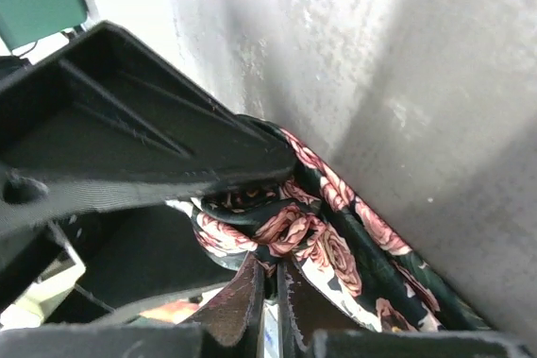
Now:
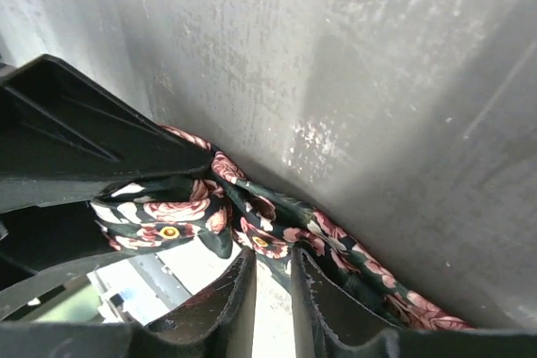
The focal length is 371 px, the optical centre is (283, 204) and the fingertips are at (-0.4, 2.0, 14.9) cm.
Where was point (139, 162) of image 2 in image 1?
[213, 160]
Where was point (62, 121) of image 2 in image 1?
[124, 104]
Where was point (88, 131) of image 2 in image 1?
[152, 118]
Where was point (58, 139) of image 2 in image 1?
[118, 126]
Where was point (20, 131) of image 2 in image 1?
[75, 114]
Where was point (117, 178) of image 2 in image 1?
[189, 179]
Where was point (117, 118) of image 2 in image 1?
[186, 102]
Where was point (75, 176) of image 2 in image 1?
[139, 175]
